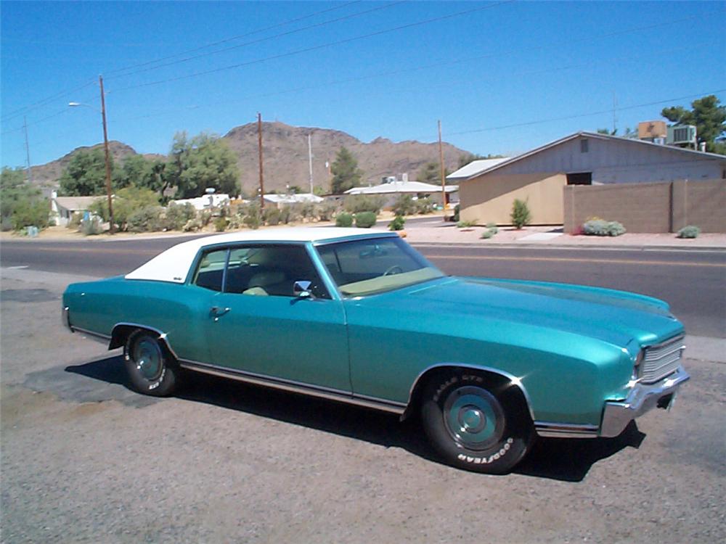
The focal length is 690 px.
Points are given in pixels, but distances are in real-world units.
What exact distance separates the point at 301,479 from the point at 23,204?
66.8 meters

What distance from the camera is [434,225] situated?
41938 millimetres

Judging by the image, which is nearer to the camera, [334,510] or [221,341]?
[334,510]

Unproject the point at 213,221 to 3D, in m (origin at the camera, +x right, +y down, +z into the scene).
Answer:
(-11.90, -4.00, 54.69)

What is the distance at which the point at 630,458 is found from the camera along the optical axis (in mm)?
4496

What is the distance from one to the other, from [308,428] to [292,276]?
46.2 inches

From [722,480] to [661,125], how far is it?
39546 millimetres

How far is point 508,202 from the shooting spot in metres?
35.9

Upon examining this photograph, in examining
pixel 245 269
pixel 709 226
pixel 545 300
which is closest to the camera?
pixel 545 300

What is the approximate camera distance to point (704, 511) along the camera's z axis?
3.72 metres

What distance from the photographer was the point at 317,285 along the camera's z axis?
5.08 m

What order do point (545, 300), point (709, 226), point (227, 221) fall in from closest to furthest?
1. point (545, 300)
2. point (709, 226)
3. point (227, 221)

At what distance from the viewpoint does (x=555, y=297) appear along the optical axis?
16.2ft

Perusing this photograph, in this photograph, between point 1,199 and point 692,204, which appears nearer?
point 692,204

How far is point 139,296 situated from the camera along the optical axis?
20.1 ft

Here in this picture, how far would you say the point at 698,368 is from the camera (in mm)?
6691

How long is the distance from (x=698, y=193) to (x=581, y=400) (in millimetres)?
24618

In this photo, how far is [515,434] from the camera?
4160 millimetres

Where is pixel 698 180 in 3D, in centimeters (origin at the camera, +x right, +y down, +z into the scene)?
(1330, -361, 2730)

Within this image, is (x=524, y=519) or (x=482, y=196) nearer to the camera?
(x=524, y=519)

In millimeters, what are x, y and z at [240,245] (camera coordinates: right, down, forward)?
(-1017, -220, 5730)

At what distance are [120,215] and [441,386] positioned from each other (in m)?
53.0

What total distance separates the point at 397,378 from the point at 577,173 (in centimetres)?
3154
